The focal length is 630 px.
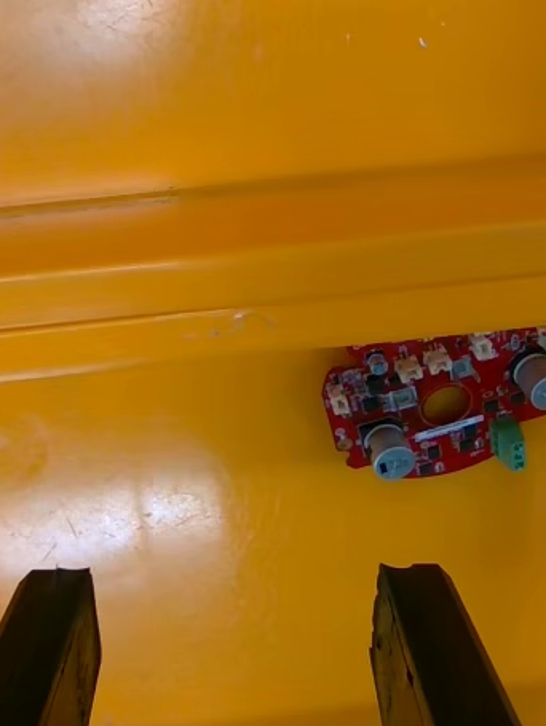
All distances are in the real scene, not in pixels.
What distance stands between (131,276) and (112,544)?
157 millimetres

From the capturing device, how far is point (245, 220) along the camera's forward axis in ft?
0.608

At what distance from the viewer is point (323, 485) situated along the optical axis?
0.272 metres

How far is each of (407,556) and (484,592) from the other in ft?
0.150

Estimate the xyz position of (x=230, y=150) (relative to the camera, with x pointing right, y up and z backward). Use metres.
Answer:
(-0.014, 0.073, -0.208)

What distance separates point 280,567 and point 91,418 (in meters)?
0.110

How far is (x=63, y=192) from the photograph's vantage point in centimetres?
20.8

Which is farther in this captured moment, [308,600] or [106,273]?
[308,600]

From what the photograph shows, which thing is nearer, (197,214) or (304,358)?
(197,214)

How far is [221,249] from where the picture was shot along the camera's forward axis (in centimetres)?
16.2

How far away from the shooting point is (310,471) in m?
0.268

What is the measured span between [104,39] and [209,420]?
0.145 m

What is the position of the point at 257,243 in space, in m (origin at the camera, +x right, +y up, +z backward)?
(-0.004, 0.032, -0.164)

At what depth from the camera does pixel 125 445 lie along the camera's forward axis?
25.4cm

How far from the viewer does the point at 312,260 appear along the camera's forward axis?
0.161 m

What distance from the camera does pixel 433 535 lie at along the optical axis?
0.291 m

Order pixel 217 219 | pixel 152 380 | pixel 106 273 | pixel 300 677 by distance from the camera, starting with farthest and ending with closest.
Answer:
pixel 300 677
pixel 152 380
pixel 217 219
pixel 106 273

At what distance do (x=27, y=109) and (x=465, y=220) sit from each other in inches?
5.63

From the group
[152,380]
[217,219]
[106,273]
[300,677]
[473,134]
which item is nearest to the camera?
[106,273]

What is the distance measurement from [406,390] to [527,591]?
0.136m

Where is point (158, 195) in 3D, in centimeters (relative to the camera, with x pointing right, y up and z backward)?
(-4.0, 5.8, -21.2)

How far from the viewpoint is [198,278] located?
0.528ft

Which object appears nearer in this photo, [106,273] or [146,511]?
[106,273]
